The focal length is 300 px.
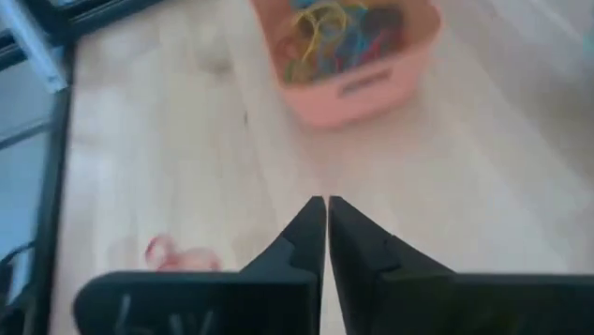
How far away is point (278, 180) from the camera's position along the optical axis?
0.289 meters

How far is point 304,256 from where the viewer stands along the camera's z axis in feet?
0.215

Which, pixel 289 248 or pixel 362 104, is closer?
pixel 289 248

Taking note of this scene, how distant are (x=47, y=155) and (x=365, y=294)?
17.36 inches

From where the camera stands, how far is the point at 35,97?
429 mm

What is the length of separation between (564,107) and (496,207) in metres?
0.114

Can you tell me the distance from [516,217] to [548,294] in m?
0.242

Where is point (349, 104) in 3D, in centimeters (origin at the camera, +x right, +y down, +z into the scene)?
(4.5, -5.4, 26.0)

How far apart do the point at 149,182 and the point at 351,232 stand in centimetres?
29.5

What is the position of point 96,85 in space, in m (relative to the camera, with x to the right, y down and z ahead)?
(-0.274, -0.112, 0.413)

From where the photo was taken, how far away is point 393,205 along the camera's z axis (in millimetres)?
255

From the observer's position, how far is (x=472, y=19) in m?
0.323

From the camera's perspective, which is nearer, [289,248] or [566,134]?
[289,248]

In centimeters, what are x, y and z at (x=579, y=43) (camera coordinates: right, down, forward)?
(26.5, -11.6, 28.3)

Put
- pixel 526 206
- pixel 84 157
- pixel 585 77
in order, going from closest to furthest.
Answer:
1. pixel 526 206
2. pixel 585 77
3. pixel 84 157

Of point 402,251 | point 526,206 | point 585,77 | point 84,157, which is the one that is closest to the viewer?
point 402,251

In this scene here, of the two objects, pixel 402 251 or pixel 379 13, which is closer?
pixel 402 251

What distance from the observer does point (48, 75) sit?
1.379 ft

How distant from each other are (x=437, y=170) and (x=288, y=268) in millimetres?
235

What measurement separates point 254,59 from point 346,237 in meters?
0.327

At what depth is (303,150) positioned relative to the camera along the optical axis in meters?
0.298

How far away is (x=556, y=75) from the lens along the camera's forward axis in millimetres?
275

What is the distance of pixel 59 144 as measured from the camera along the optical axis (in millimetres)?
374
